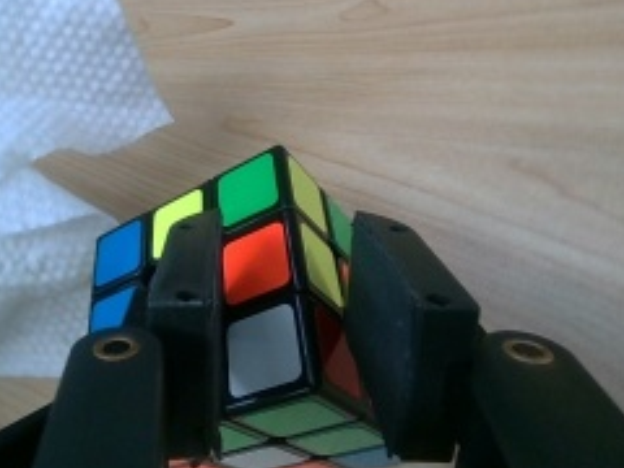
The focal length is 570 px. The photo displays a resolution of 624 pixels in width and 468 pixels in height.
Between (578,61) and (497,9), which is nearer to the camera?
(578,61)

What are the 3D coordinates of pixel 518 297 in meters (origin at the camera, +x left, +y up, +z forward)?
(-0.048, -0.015, 0.142)

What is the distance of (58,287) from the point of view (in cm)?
14.8

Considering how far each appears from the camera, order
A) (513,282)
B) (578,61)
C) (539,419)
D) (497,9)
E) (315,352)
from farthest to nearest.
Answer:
(497,9)
(578,61)
(513,282)
(315,352)
(539,419)

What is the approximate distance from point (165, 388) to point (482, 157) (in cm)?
12.5

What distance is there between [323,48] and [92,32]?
0.331ft

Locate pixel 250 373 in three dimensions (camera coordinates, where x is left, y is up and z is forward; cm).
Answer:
(0.9, -2.1, 8.3)

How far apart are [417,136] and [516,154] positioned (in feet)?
0.100

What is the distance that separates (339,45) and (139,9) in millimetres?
171

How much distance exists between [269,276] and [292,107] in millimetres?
136

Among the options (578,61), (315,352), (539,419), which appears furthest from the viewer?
(578,61)

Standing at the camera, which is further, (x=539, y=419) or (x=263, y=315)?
(x=263, y=315)

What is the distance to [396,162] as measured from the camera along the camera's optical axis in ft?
0.587

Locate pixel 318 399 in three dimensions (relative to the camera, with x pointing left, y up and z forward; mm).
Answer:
(-1, -23, 81)

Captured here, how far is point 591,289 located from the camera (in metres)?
0.135

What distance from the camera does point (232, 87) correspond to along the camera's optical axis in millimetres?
241

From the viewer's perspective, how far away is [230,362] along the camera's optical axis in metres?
0.085

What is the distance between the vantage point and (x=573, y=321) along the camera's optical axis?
13.4 centimetres

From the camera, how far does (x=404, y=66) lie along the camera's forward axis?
0.644 feet

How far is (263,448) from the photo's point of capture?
0.327ft

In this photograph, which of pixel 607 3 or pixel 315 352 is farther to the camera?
pixel 607 3

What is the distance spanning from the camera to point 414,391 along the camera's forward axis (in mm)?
76
